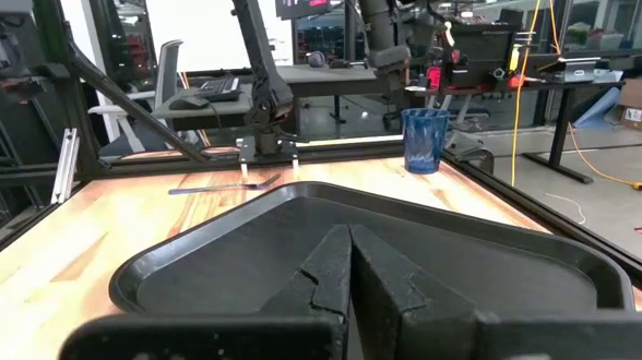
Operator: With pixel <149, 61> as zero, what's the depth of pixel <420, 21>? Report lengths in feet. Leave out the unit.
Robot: -9.3
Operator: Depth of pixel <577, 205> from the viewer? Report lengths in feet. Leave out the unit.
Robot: 7.8
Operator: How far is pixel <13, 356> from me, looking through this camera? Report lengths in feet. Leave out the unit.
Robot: 1.0
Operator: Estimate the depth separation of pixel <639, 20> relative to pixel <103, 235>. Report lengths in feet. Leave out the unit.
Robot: 10.8
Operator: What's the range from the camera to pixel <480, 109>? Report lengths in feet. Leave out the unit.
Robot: 12.1
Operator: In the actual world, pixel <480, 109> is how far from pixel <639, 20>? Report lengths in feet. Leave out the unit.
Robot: 6.6
